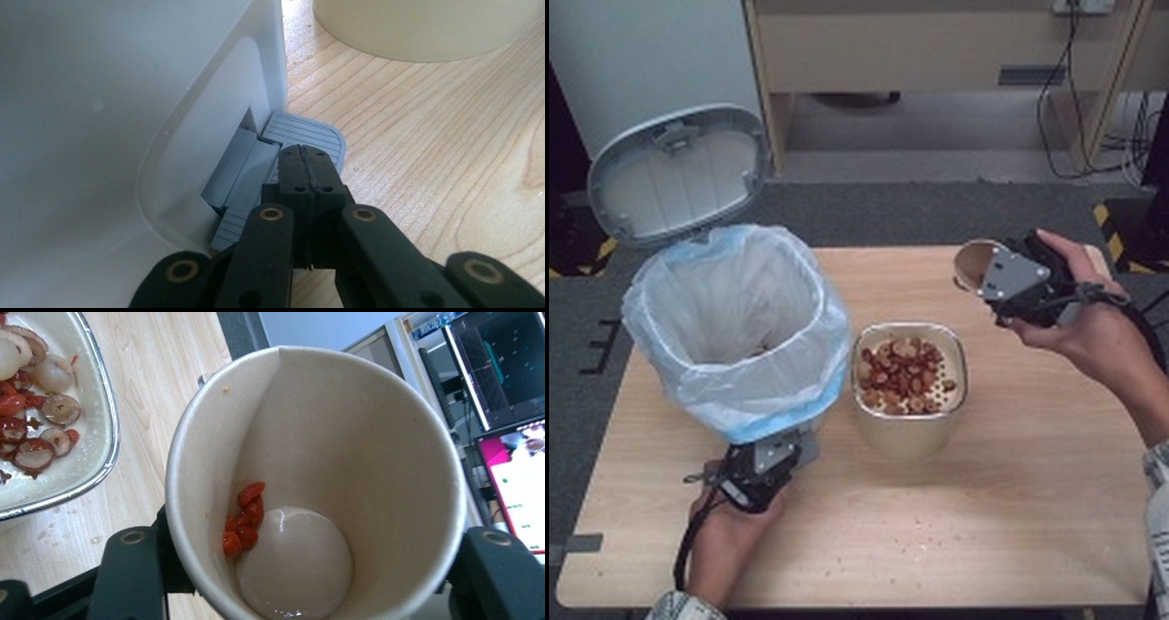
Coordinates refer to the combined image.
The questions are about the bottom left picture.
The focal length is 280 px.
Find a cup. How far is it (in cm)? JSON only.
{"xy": [360, 460], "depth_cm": 12.2}
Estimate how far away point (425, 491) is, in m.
0.082
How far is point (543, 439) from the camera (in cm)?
127.3
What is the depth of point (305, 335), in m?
1.500
